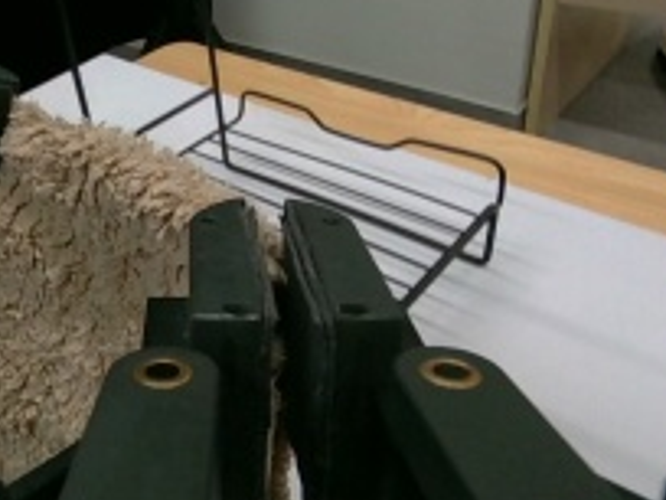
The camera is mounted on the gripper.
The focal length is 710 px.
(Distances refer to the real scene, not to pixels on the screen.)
> How far does the point at (x=181, y=223) sit from the point at (x=155, y=191)? Tell me briefly.
About 1.2 centimeters.
> What distance is the point at (x=155, y=191) from the camera at? Tell me briefly.
13.8 centimeters.
> Depth-wise, the point at (x=220, y=259) or the point at (x=181, y=223): which comes first? Answer in a sentence.
The point at (x=220, y=259) is closer.
> The point at (x=331, y=73) from the point at (x=220, y=259), distance? Answer in a sentence.
I'd say 180.2 centimeters.
> i need the depth for the point at (x=331, y=102)
Tell me briefly.
Maybe 61.4 centimeters.
> Depth of the point at (x=122, y=102) from the viewer? Answer in a sentence.
The depth is 58.9 centimeters.
> between the point at (x=331, y=73) and the point at (x=599, y=446) which is further from camera
Answer in a sentence.
The point at (x=331, y=73), it's more distant.
> If you measured straight from the point at (x=599, y=446) to the point at (x=331, y=102) with a ruler, what would you get? Tell me briefly.
Estimated: 37.1 centimeters.
